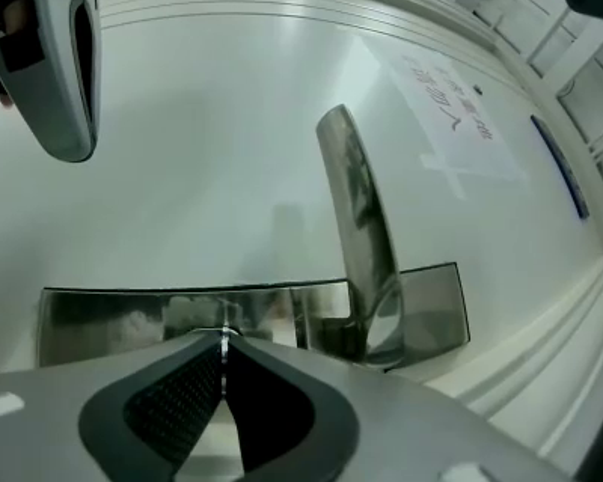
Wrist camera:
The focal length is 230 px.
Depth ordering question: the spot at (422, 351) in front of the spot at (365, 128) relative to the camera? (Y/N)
Y.
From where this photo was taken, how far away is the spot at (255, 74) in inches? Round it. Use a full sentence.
Measured from the camera, the spot at (255, 74) is 9 in away.
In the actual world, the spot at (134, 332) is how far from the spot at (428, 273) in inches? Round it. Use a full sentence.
Taking depth into account, the spot at (134, 332) and the spot at (428, 273) are 9 in apart.
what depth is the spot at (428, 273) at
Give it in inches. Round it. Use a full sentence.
Looking through the camera, the spot at (428, 273) is about 8 in away.
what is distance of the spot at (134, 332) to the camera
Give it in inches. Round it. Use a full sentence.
The spot at (134, 332) has a depth from the camera of 4 in.
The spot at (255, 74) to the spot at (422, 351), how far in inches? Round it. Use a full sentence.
The spot at (422, 351) lies at a distance from the spot at (255, 74) of about 12 in.
